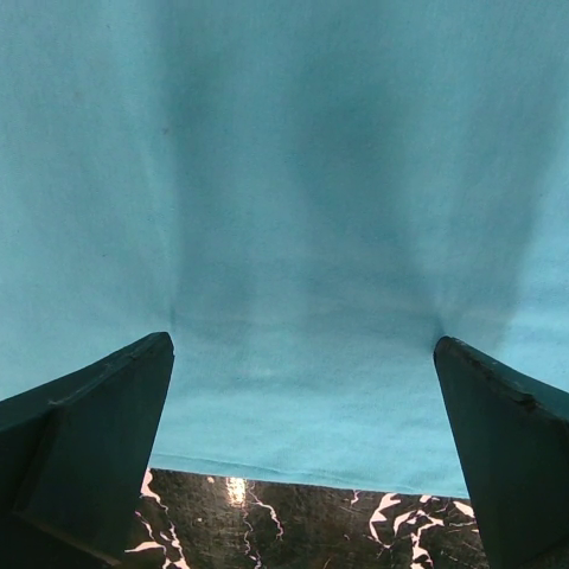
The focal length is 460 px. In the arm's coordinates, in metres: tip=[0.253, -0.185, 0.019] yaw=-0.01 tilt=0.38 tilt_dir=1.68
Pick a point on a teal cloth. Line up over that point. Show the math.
Teal cloth: pixel (314, 189)
Spot straight below the gripper: (305, 333)
Gap right in the picture: about 0.002 m
Gap up in the picture: about 0.050 m
Picture right, in the arm's axes = (cos(yaw), sin(yaw)) = (cos(-0.01), sin(-0.01)) = (1.000, -0.010)
Picture up, in the arm's axes = (-sin(yaw), cos(yaw)) = (0.010, 1.000)
Move = gap right * picture right + gap up * picture up = 0.002 * (1.000, -0.010) + 0.050 * (0.010, 1.000) = (0.003, 0.050) m
New position = tip + move = (0.253, -0.185) + (0.003, 0.050) = (0.256, -0.135) m
Distance to move = sqrt(0.003^2 + 0.050^2) = 0.050 m
Lined up to begin with (within 0.02 m)? 0.050 >= 0.02, so no
